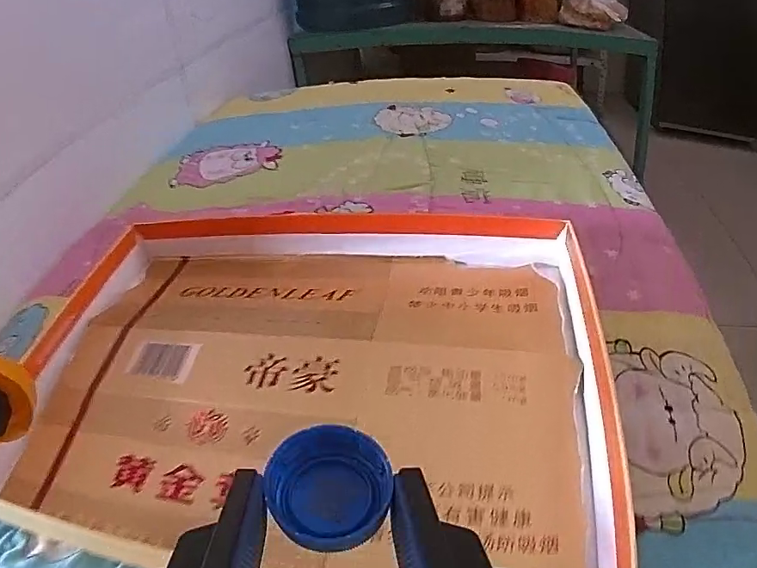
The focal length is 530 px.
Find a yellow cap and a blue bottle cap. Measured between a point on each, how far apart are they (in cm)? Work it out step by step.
Yellow cap: at (3, 373), depth ≈ 15.7 cm
Blue bottle cap: at (329, 478), depth ≈ 12.5 cm
Gap in the image plane ≈ 11.4 cm
Depth gap = 15.7 - 12.5 = 3.2 cm
Distance = sqrt(gap in the image plane^2 + depth gap^2) = sqrt(11.4^2 + 3.2^2) = 11.8 cm
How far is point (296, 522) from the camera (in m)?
0.12
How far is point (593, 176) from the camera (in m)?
0.40
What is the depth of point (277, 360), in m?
0.27
